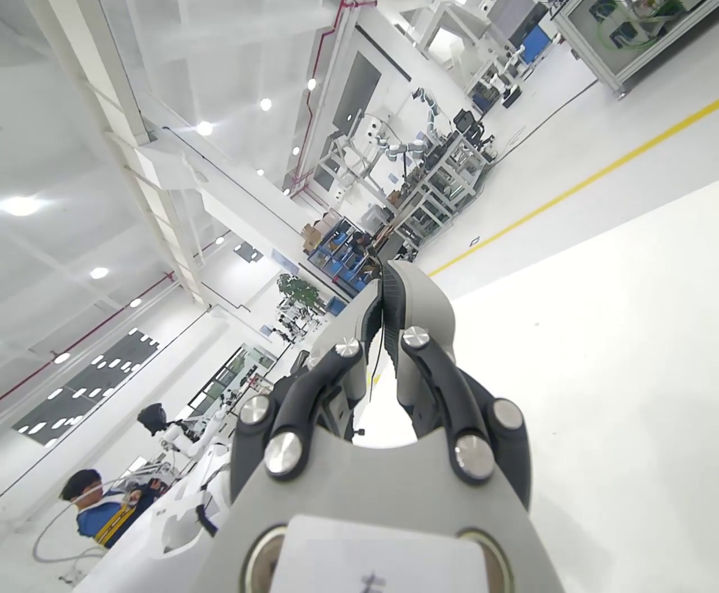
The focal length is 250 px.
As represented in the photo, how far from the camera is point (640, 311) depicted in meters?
0.324

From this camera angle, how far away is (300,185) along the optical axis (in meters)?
6.611

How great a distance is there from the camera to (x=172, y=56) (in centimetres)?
347.6

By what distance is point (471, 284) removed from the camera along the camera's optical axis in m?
2.160

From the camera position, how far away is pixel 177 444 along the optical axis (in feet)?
6.586

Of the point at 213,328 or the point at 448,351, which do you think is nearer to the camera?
the point at 448,351

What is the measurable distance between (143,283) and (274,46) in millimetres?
6141

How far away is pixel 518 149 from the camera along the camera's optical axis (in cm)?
359.1

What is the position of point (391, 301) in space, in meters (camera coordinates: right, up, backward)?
(0.005, -0.011, -0.111)

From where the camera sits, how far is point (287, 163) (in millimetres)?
6476

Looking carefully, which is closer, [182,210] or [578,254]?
[578,254]

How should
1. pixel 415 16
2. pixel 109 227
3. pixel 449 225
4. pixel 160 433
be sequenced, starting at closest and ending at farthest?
pixel 160 433
pixel 449 225
pixel 109 227
pixel 415 16

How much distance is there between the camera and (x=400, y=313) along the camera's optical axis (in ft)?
0.335

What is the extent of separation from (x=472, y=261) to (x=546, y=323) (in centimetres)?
212.1

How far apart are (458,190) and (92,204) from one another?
6183 millimetres

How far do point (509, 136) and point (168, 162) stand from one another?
5521 mm

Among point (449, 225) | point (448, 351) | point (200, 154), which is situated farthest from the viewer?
point (200, 154)

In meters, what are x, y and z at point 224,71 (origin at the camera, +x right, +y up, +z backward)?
(-2.621, 3.460, -4.206)

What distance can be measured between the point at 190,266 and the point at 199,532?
7275mm

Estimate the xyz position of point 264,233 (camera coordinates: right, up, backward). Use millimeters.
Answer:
(-2096, 787, -4496)

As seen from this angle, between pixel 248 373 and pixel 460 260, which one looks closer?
pixel 460 260

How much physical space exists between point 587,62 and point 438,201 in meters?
2.125

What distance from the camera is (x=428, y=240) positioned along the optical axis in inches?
164.29
